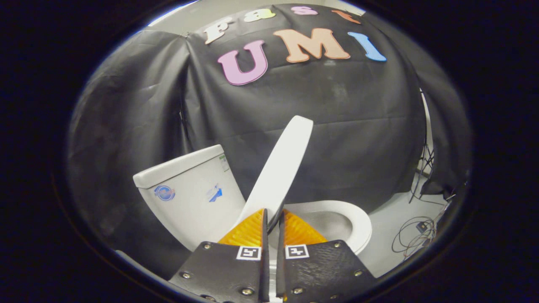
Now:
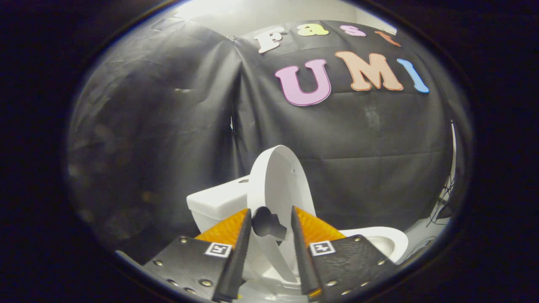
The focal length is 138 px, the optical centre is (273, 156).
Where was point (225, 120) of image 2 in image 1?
[173, 110]
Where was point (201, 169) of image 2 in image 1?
[153, 157]
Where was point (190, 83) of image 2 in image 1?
[140, 84]
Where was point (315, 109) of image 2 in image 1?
[254, 86]
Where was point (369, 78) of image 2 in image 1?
[308, 50]
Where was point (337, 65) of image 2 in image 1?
[275, 42]
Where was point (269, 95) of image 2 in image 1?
[214, 80]
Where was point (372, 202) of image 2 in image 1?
[326, 172]
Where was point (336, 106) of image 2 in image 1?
[274, 80]
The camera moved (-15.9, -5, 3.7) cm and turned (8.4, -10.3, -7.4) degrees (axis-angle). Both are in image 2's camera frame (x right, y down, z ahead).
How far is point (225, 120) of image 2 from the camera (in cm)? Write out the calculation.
In image 1: (173, 110)
Lens distortion: too large to triangulate
Estimated depth ≈ 67.1 cm
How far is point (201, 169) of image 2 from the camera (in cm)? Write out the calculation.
In image 1: (153, 157)
Lens distortion: too large to triangulate
Estimated depth ≈ 53.2 cm
